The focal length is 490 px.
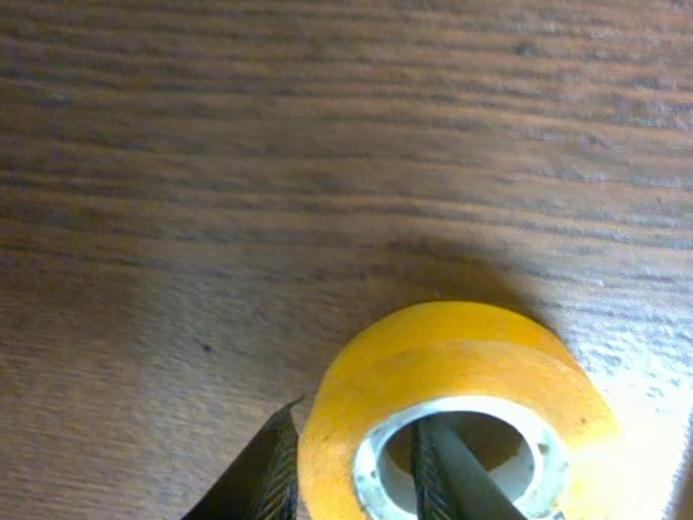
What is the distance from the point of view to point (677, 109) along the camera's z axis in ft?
0.284

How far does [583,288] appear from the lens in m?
0.096

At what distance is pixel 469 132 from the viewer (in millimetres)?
92

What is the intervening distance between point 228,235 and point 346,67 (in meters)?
0.041

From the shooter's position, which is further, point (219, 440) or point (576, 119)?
point (219, 440)

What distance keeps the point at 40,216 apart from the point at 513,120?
10.0 centimetres

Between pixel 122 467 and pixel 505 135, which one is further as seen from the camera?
pixel 122 467

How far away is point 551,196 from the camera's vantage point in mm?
93

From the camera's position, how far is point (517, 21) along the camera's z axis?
3.39 inches

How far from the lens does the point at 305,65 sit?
3.64 inches

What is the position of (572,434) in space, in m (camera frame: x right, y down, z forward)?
(0.037, 0.028, 0.079)

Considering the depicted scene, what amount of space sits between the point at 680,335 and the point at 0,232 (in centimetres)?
14.4

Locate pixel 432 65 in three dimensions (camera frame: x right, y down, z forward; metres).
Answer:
(0.016, -0.036, 0.090)

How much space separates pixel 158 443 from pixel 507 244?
0.091 metres

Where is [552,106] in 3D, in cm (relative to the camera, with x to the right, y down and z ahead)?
(3.8, -2.8, 8.9)

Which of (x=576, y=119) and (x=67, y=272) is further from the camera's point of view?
(x=67, y=272)

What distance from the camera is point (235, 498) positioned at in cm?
6.2

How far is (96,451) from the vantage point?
0.120 metres

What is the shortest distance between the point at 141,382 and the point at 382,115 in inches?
3.14

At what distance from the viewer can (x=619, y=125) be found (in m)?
0.088

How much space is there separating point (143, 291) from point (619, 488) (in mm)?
100
